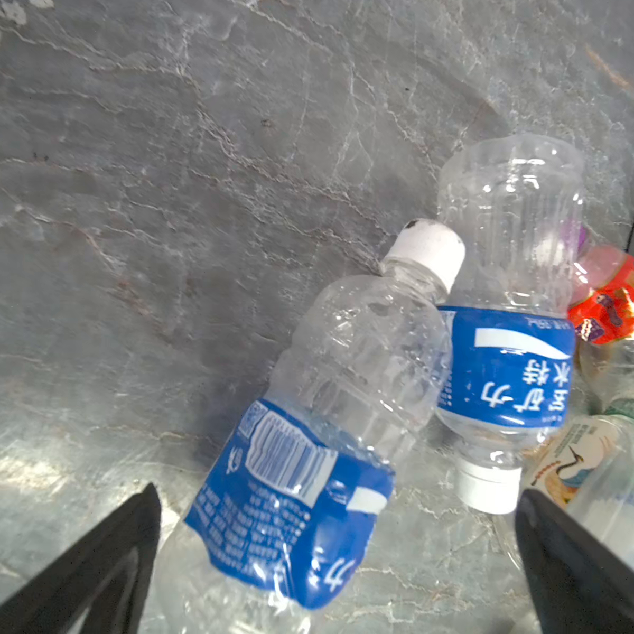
(1) Which direction, right or left from the camera's perspective, does the light blue label @ (287,505) travel if someone pushes it directly toward the blue-labelled bottle @ (509,183)?
Solution: Right.
(2) If this photo were mirrored left-to-right, would the light blue label @ (287,505) appear on the left or right of the blue-labelled bottle @ (509,183)?
Solution: Right.
